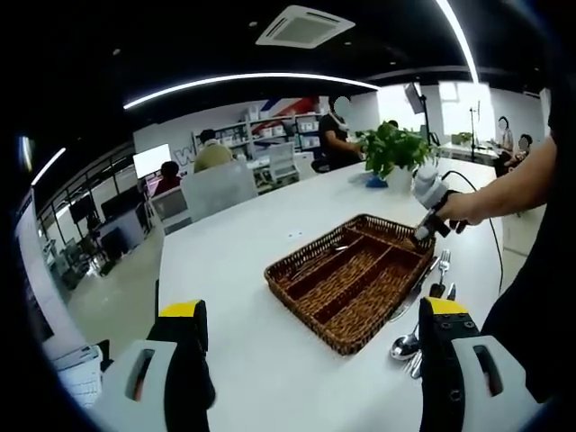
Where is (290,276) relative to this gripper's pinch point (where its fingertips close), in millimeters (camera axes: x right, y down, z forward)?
(-33, 78, 306)

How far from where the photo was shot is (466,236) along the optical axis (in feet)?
1.388

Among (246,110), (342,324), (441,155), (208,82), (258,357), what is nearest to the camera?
(258,357)

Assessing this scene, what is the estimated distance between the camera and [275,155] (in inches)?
110.04

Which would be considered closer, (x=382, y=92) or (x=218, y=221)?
(x=218, y=221)

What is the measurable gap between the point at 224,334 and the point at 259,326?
0.074 metres

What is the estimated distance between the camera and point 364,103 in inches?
197.36

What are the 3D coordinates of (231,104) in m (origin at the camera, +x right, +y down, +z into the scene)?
(-1.933, -3.049, 4.012)

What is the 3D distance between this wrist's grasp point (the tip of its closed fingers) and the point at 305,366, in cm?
20.7

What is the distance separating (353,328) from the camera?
11.19 inches

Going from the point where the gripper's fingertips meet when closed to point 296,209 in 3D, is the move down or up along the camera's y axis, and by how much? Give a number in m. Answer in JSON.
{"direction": "up", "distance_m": 0.105}

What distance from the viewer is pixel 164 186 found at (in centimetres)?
155.2

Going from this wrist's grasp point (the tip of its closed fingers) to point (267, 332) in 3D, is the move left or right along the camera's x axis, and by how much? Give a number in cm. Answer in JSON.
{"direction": "left", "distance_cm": 6.7}

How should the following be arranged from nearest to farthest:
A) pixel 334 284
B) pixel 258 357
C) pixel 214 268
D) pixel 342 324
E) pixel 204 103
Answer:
pixel 258 357, pixel 342 324, pixel 334 284, pixel 214 268, pixel 204 103

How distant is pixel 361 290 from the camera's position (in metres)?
0.353

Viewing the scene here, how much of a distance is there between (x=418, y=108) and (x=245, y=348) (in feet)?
8.111

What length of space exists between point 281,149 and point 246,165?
71.87 inches

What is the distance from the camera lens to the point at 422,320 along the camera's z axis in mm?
81

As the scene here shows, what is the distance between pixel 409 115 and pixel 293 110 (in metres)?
3.277

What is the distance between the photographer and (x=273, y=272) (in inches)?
16.40

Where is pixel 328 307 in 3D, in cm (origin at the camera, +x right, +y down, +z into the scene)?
(3.9, 14.8, 30.4)

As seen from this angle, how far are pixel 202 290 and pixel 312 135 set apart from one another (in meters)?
5.196

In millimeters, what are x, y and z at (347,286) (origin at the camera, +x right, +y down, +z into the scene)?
(76, 118, 325)

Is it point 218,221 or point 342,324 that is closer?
point 342,324

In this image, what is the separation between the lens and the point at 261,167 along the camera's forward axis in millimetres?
2990

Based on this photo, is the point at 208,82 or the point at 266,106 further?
the point at 266,106

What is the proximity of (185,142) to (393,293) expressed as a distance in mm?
5116
